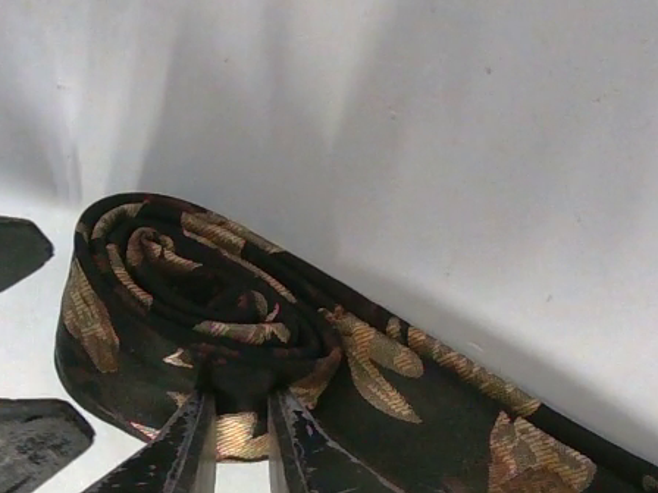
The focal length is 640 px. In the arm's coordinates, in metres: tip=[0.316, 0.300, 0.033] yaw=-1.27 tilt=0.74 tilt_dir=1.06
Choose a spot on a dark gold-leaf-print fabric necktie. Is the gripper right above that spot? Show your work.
Dark gold-leaf-print fabric necktie: pixel (197, 310)
Going straight down, the gripper lands at: (240, 402)
Error right in the picture ≈ -0.007 m
Error up in the picture ≈ 0.023 m
Picture right, in the arm's axes = (cos(yaw), sin(yaw)) = (cos(-1.27), sin(-1.27)) = (0.296, -0.955)
Picture up, in the arm's axes = (-sin(yaw), cos(yaw)) = (0.955, 0.296)
Move = error right × picture right + error up × picture up = -0.007 × (0.296, -0.955) + 0.023 × (0.955, 0.296) = (0.020, 0.013) m
New position = tip + move = (0.316, 0.300) + (0.020, 0.013) = (0.336, 0.313) m
Length of the move = √(0.020² + 0.013²) = 0.024 m
Lined up (within 0.02 m)? 0.024 ≥ 0.02, so no
